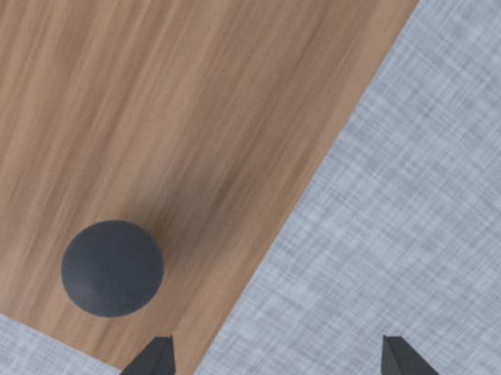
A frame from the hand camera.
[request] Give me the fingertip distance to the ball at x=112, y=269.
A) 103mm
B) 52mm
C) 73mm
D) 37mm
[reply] C
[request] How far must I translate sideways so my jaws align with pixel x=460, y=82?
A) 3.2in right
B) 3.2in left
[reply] A
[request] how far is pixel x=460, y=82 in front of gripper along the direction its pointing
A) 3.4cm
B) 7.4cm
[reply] B
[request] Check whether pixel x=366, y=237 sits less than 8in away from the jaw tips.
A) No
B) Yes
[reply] B
